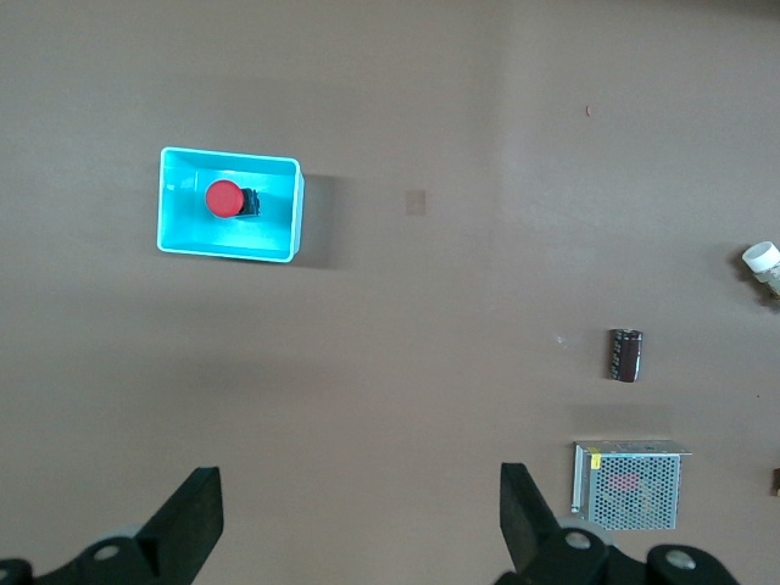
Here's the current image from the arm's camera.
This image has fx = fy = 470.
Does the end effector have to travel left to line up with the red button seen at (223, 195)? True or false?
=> True.
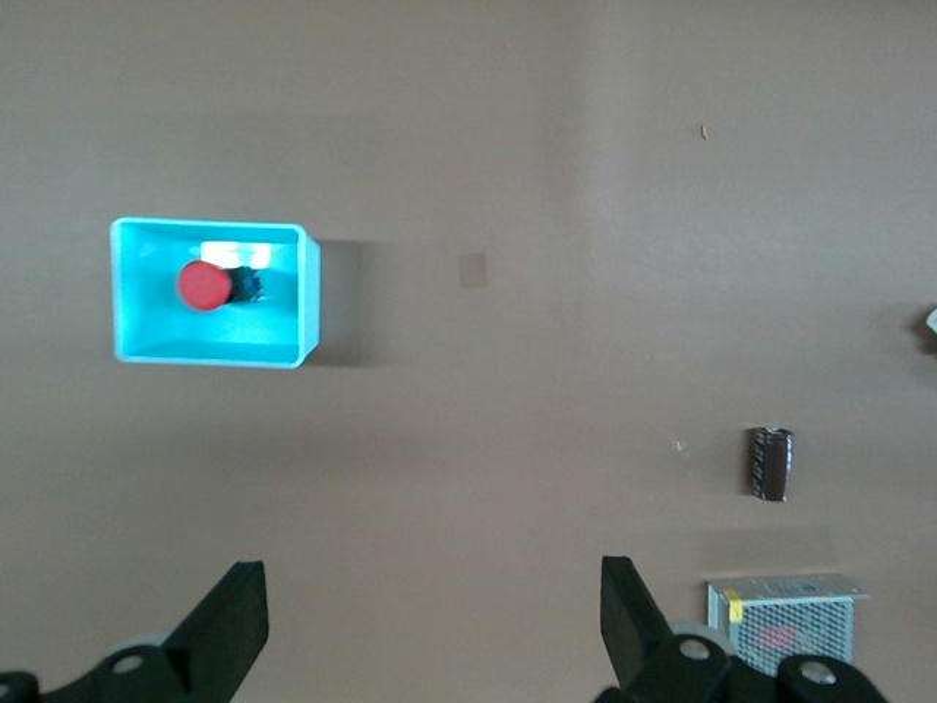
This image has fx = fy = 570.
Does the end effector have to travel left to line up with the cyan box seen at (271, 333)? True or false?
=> True.
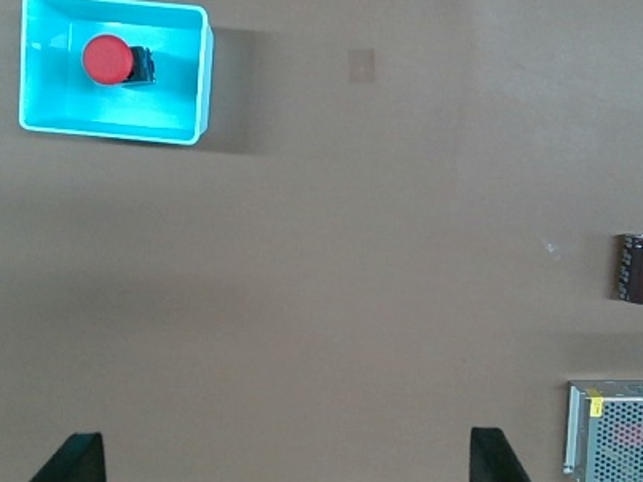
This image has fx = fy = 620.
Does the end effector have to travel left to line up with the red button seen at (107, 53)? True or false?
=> True.
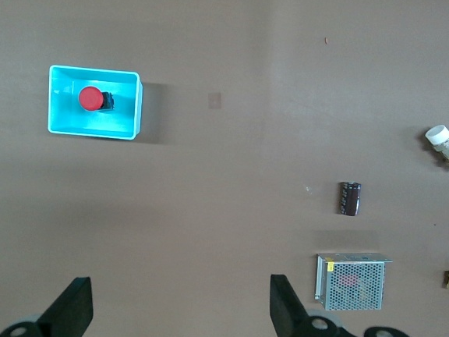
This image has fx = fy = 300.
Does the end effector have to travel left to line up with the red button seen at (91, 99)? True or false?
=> True.
